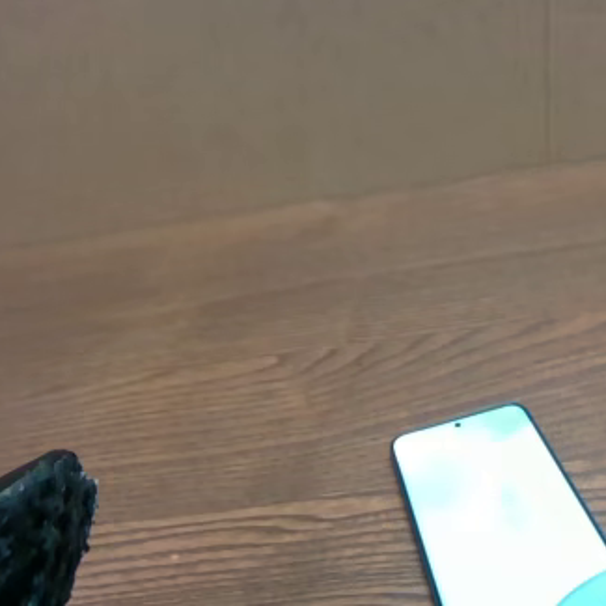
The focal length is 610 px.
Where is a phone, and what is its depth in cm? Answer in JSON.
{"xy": [517, 550], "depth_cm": 25.2}
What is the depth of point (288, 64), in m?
0.565
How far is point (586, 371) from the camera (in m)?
0.350
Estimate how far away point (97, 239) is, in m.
0.627
